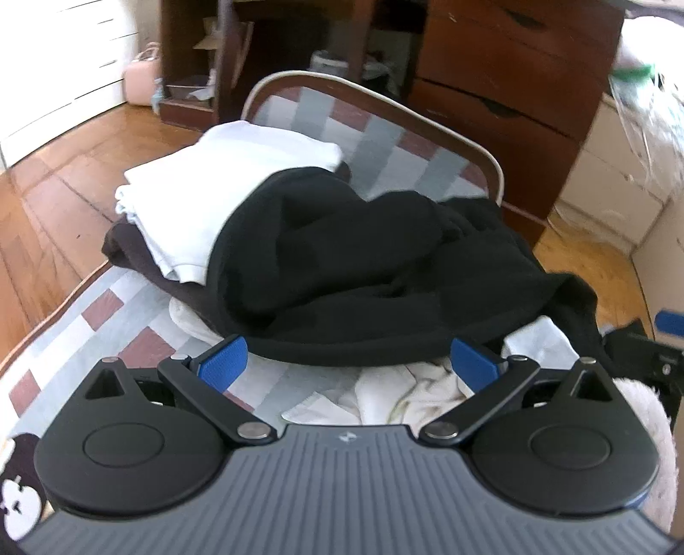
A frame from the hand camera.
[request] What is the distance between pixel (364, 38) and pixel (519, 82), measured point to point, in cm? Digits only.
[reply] 31.4
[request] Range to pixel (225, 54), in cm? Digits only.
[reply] 57.0
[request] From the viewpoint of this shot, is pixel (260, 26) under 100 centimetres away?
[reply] yes
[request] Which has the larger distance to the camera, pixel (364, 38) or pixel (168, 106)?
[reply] pixel (168, 106)
